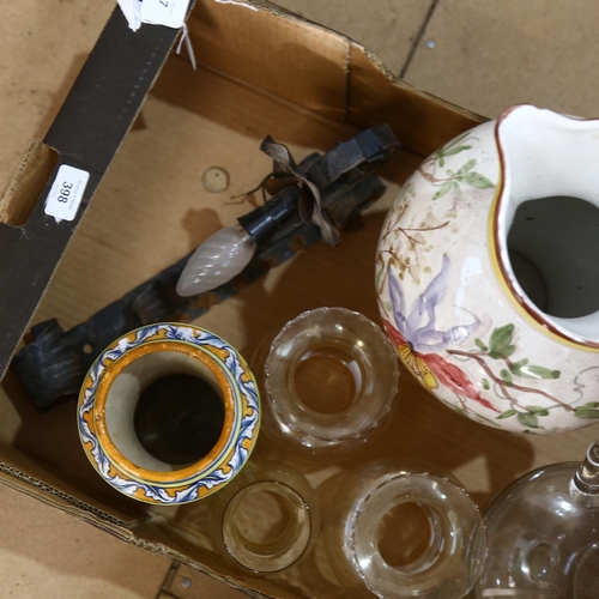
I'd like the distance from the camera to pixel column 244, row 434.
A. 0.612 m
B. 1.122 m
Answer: A.
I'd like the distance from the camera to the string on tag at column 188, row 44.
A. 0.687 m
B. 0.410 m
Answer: A.
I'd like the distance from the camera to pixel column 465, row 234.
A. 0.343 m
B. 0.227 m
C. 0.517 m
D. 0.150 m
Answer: C.
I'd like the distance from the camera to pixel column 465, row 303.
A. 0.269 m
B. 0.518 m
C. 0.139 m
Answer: B.
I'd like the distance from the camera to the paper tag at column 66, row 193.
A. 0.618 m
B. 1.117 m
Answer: A.
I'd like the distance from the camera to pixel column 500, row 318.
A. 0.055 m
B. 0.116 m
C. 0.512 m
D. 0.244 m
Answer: C.
